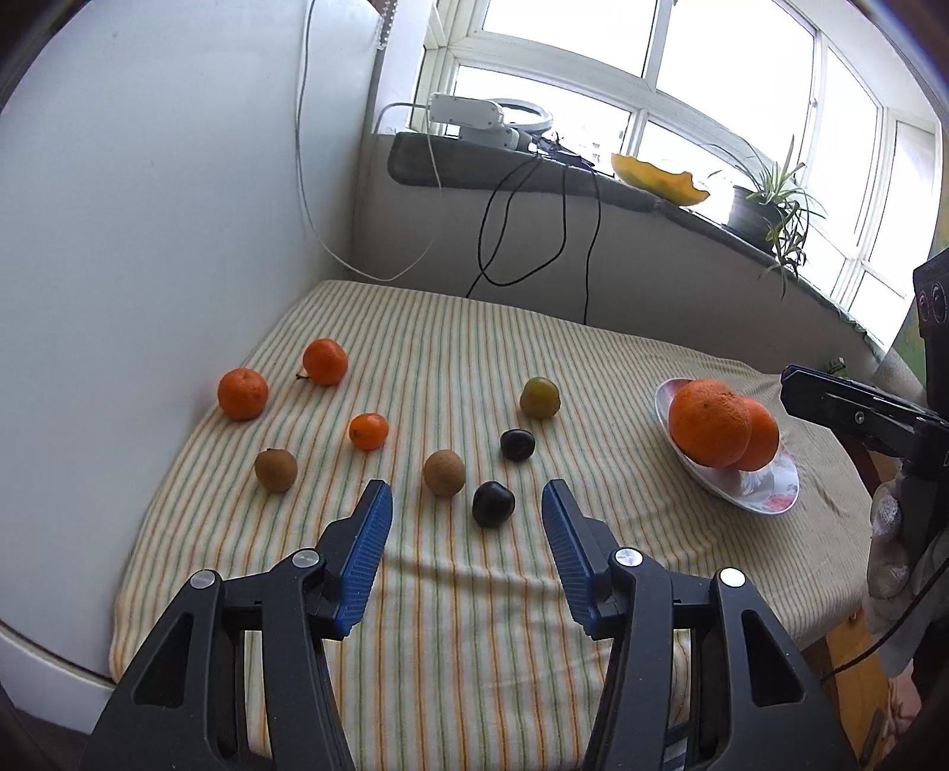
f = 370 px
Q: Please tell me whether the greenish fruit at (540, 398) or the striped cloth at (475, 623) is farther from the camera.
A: the greenish fruit
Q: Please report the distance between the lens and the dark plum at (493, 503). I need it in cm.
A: around 20.1 cm
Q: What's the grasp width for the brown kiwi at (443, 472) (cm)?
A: around 2.7 cm
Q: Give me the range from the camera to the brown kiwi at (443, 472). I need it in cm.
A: around 20.6 cm
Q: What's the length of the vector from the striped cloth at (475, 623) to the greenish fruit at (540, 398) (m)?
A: around 0.176 m
